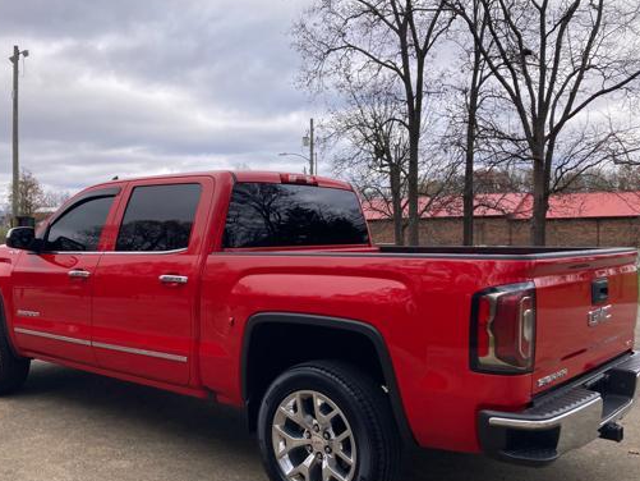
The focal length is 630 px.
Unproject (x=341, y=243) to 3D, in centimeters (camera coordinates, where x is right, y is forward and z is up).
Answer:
(16, 475, -3)

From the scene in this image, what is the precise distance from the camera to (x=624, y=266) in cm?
382

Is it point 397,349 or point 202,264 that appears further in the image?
point 202,264

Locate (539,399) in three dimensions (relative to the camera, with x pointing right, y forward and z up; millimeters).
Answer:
(990, 2864, -719)

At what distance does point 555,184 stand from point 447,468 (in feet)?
56.6

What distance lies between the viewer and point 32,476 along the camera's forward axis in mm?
3671

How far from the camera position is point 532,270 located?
2.77 m

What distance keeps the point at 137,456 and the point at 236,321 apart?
132cm

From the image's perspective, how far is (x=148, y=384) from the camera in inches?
166

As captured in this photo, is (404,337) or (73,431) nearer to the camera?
(404,337)

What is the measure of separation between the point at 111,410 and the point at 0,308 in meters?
1.34

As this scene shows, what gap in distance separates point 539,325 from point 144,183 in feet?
9.37

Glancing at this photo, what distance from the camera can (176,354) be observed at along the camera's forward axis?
3.89m

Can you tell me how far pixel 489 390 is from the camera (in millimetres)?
2732

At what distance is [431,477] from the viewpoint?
3.90m

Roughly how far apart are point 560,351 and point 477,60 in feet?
62.3

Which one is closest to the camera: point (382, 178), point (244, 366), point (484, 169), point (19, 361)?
point (244, 366)

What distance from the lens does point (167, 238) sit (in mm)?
4114

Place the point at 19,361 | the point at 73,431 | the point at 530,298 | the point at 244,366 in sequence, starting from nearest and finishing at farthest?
the point at 530,298 → the point at 244,366 → the point at 73,431 → the point at 19,361

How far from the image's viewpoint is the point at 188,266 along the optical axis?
3.86 metres

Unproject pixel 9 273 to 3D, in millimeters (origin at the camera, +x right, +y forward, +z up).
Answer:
(-2613, 5152, -274)

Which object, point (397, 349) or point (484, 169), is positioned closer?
point (397, 349)

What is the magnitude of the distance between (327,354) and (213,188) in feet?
4.25
